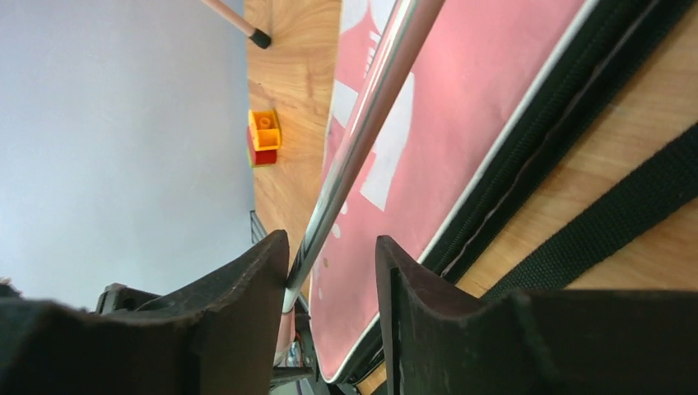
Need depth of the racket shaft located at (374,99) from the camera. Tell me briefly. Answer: 0.085 m or so.
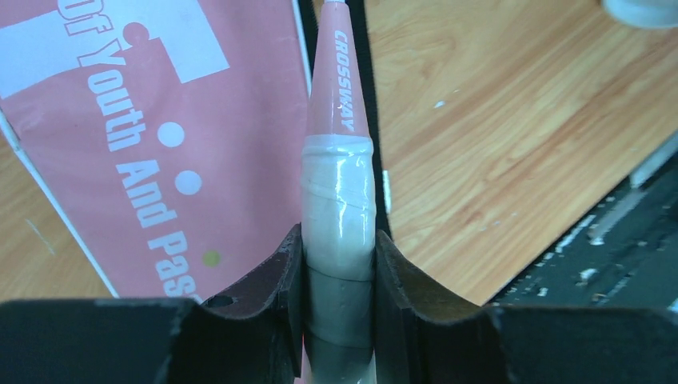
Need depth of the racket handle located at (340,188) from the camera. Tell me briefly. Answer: 0.116 m or so.
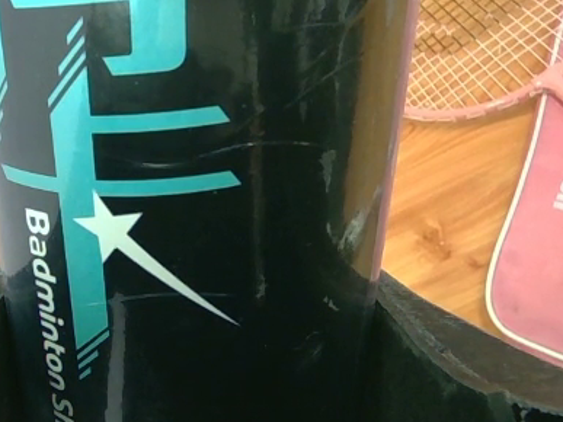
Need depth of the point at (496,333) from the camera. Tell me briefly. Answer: 0.385 m or so.
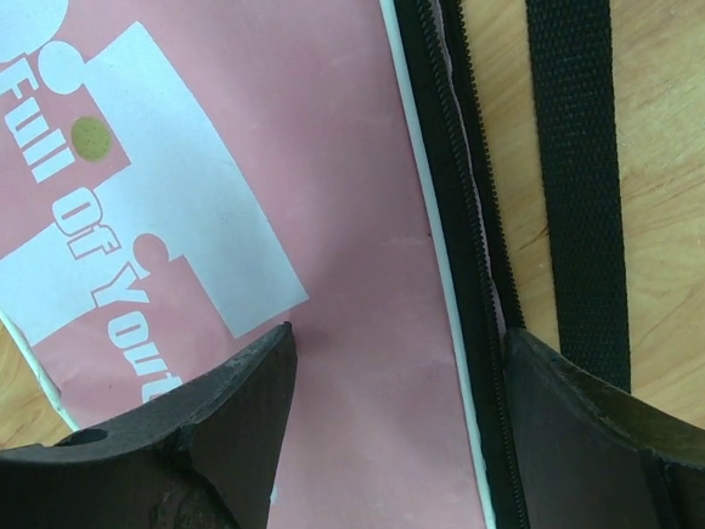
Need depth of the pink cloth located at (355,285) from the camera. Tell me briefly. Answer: 0.149 m or so.
